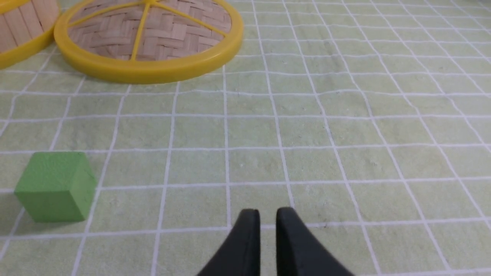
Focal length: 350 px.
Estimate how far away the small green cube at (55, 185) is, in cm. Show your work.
Physical size ≈ 4.8 cm
Edges: (55, 151), (55, 222)
Apparent size = 222 − 151 = 71 px
Distance = focal length × physical size ÷ apparent size = 350 × 4.8 ÷ 71 = 23.7 cm
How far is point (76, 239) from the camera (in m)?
0.23
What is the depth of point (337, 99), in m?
0.36
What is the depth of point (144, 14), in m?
0.40
